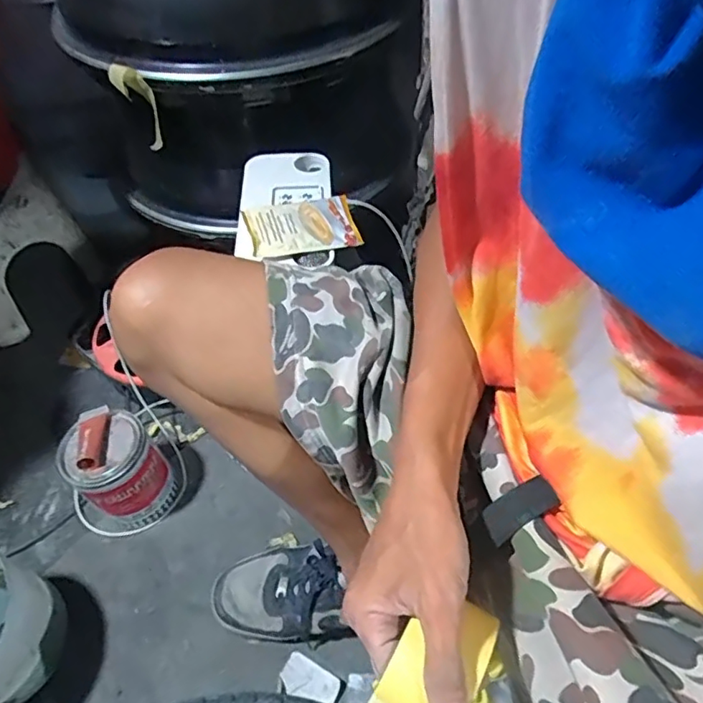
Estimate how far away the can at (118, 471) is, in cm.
73.6
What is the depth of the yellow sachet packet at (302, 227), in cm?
57.0
